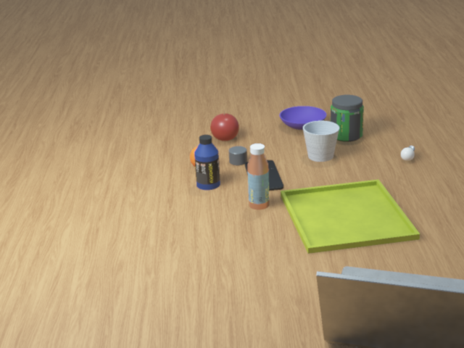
Input: quick check: the bottle at column 258, row 178 or the jar at column 348, row 117 closer to cam?
(A) the bottle
(B) the jar
Output: A
Input: Estimate the camera's range to the cup at column 320, row 140.
(A) 1.87 m
(B) 1.31 m
Output: A
Input: I need to know which of the surface at column 204, row 147 and the surface at column 409, row 277 is farther from the camera.
(A) the surface at column 409, row 277
(B) the surface at column 204, row 147
Output: B
Input: depth from camera for the surface at column 195, row 12
(A) 6.50 m
(B) 3.28 m
(C) 4.62 m
Output: B
Input: Between the bottle at column 258, row 178 and the jar at column 348, row 117, how far is it?
(A) 0.26 m
(B) 0.42 m
(C) 0.16 m
Output: B
Input: Estimate depth: the surface at column 383, row 328.
(A) 2.61 m
(B) 1.20 m
Output: B
Input: I want to know how far the surface at column 409, row 277 is from the cup at column 320, row 140.
(A) 0.25 m
(B) 0.54 m
(C) 1.18 m
Output: B
